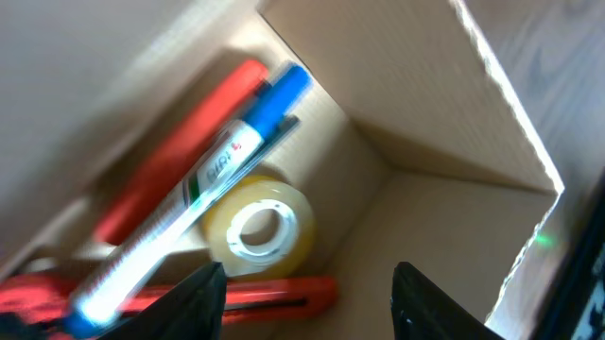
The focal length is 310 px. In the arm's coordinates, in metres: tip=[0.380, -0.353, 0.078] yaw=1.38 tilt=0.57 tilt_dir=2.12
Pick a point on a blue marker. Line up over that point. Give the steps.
Blue marker: pixel (118, 279)
Spot straight below the gripper: (246, 226)
Error right in the image ≈ -0.055 m
Error up in the image ≈ -0.011 m
Image right, in the arm's axes = (cos(yaw), sin(yaw)) = (cos(1.38), sin(1.38)) = (0.190, 0.982)
Image up, in the arm's axes = (-sin(yaw), cos(yaw)) = (-0.982, 0.190)
Move = error right · image right + error up · image up = -0.055 · (0.190, 0.982) + (-0.011) · (-0.982, 0.190) = (0.000, -0.056) m
Goal = tip + move = (0.380, -0.353) + (0.000, -0.056) = (0.380, -0.409) m
Distance to move = √(0.000² + (-0.056)²) = 0.056 m
Lined up before the move (within 0.02 m)? 0.056 ≥ 0.02, so no
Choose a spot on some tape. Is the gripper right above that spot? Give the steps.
Tape: pixel (259, 223)
Spot straight below the gripper: (246, 226)
Error right in the image ≈ 0.008 m
Error up in the image ≈ 0.001 m
Image right, in the arm's axes = (cos(yaw), sin(yaw)) = (cos(1.38), sin(1.38)) = (0.190, 0.982)
Image up, in the arm's axes = (-sin(yaw), cos(yaw)) = (-0.982, 0.190)
Move = error right · image right + error up · image up = 0.008 · (0.190, 0.982) + 0.001 · (-0.982, 0.190) = (0.001, 0.008) m
Goal = tip + move = (0.380, -0.353) + (0.001, 0.008) = (0.381, -0.345) m
Distance to move = √(0.001² + 0.008²) = 0.008 m
Lined up (within 0.02 m)? 0.008 < 0.02, so yes
